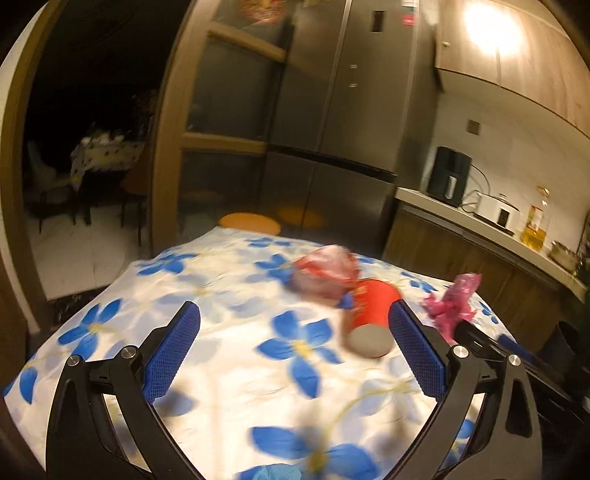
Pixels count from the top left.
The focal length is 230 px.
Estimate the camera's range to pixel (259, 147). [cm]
120.8 centimeters
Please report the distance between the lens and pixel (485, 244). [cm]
68.2 centimeters
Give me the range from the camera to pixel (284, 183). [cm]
114.6 centimeters
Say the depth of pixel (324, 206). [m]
1.011 meters
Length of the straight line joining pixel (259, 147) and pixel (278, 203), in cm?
34.8 centimeters
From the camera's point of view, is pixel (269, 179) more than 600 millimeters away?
yes
